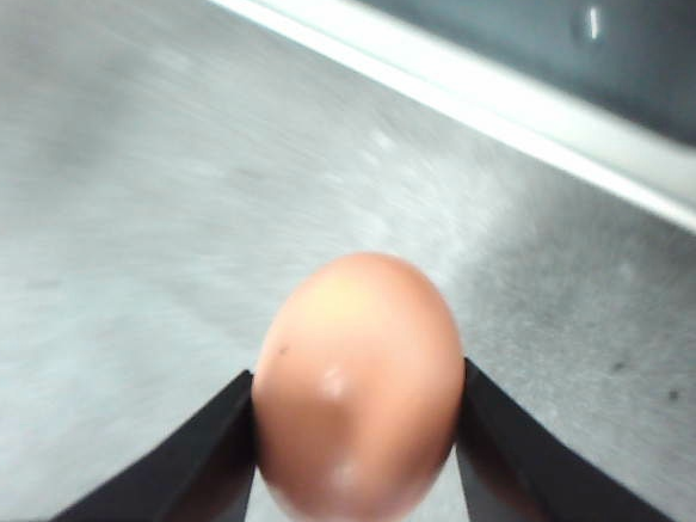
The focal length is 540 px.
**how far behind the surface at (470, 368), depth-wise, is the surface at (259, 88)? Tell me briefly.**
The surface at (259, 88) sits 15.5 cm further back.

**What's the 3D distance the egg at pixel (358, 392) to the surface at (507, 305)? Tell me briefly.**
Close to 15.8 cm.

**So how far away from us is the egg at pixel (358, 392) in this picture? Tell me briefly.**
The egg at pixel (358, 392) sits about 9.6 cm away.

